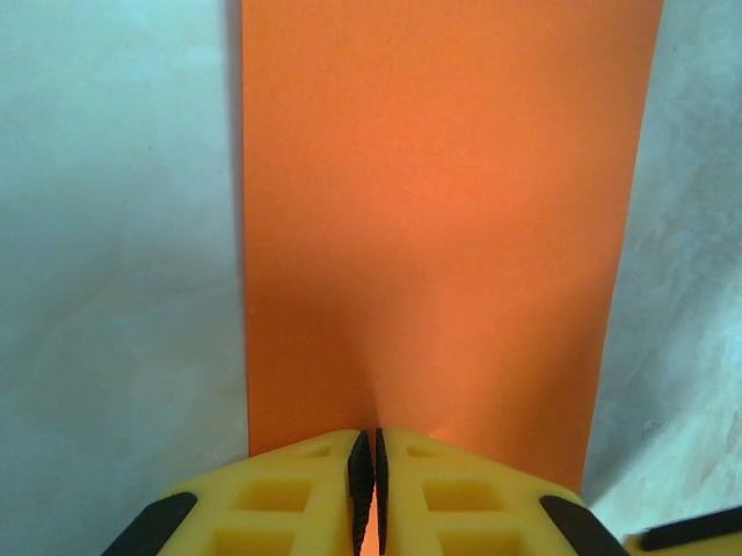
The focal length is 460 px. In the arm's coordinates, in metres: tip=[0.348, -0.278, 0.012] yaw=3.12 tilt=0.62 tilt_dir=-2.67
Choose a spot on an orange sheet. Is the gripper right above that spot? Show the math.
Orange sheet: pixel (442, 145)
Where the gripper would land: (367, 448)
Offset right in the image ≈ 0.015 m
Offset up in the image ≈ 0.061 m
Image right, in the arm's axes = (cos(yaw), sin(yaw)) = (cos(3.12), sin(3.12)) = (-1.000, 0.022)
Image up, in the arm's axes = (-sin(yaw), cos(yaw)) = (-0.022, -1.000)
Move = offset right × image right + offset up × image up = 0.015 × (-1.000, 0.022) + 0.061 × (-0.022, -1.000) = (-0.016, -0.061) m
New position = tip + move = (0.348, -0.278) + (-0.016, -0.061) = (0.332, -0.339) m
Length of the move = √((-0.016)² + (-0.061)²) = 0.063 m
Lined up (within 0.02 m)? 0.063 ≥ 0.02, so no
